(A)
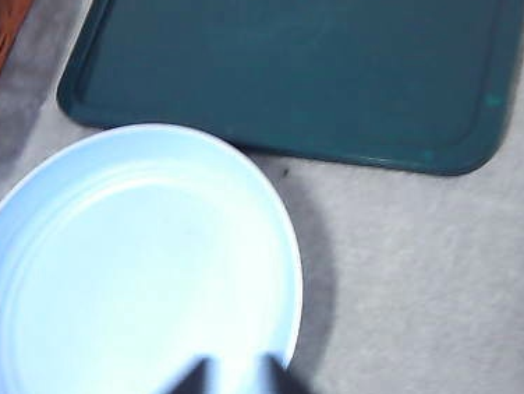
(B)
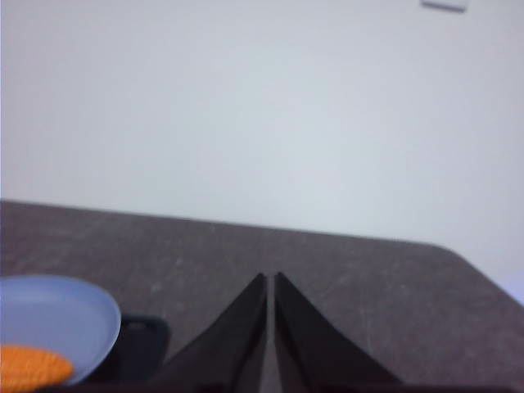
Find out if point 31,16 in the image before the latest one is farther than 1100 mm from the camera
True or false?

false

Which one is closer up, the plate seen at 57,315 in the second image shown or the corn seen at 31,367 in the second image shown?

corn

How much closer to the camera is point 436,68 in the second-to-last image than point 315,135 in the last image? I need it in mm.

380

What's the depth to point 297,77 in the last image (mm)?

681

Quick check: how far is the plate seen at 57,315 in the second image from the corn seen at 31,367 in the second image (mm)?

120

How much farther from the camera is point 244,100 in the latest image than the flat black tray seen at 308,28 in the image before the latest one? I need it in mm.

321

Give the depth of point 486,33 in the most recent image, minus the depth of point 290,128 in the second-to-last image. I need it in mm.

319

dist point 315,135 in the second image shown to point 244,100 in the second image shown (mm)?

150

